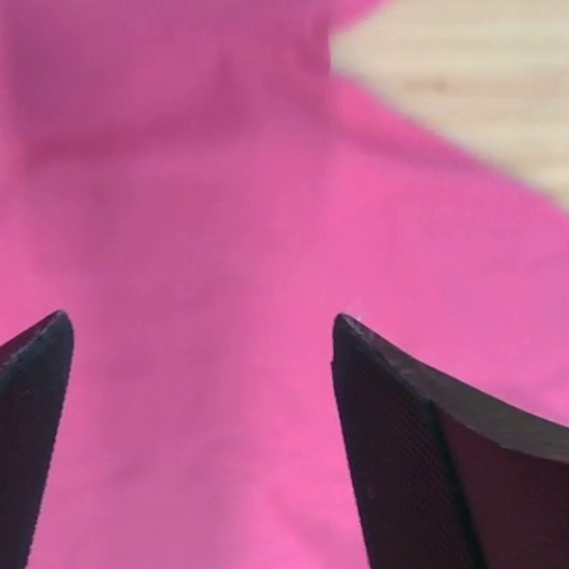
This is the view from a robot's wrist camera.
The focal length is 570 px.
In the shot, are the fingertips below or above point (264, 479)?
Above

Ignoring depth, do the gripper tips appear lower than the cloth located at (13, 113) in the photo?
Yep

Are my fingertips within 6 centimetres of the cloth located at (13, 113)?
Nope

